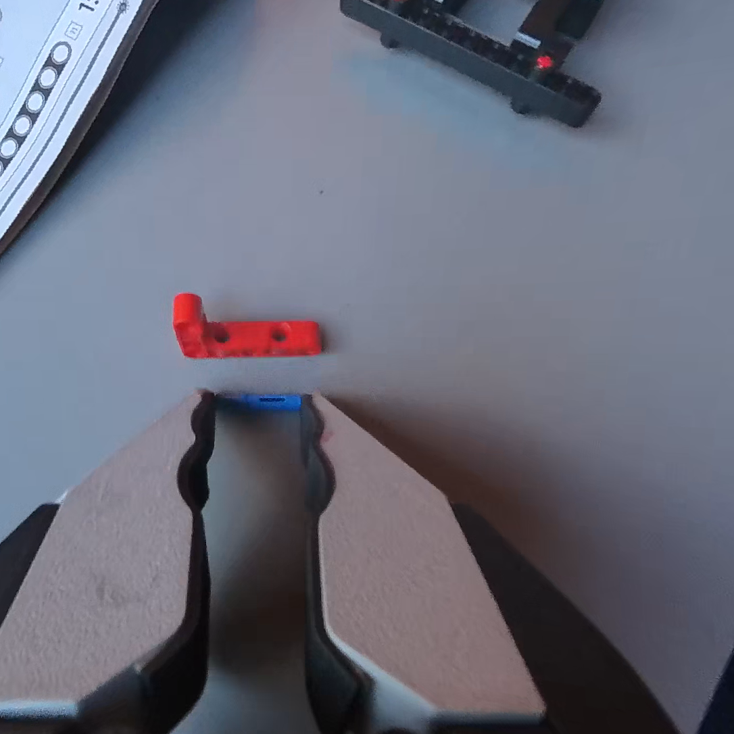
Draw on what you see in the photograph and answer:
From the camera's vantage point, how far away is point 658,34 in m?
0.226

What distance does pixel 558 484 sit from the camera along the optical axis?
0.523 ft

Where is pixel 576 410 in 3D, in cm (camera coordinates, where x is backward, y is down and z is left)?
(-16.9, 1.4, -5.7)

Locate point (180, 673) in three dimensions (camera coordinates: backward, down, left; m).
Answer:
(-0.063, 0.040, 0.024)

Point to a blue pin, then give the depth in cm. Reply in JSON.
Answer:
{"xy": [259, 401], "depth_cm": 15.0}

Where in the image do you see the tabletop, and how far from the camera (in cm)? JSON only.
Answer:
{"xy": [454, 257], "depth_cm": 18.1}

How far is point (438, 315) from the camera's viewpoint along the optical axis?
173mm

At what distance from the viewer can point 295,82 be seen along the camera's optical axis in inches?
7.77

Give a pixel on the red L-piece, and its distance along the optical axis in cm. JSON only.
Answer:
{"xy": [243, 336], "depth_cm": 15.4}

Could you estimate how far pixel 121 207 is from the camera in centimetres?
16.9

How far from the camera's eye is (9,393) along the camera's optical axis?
0.141m

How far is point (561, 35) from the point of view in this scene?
0.209 metres

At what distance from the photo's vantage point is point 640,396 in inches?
6.83
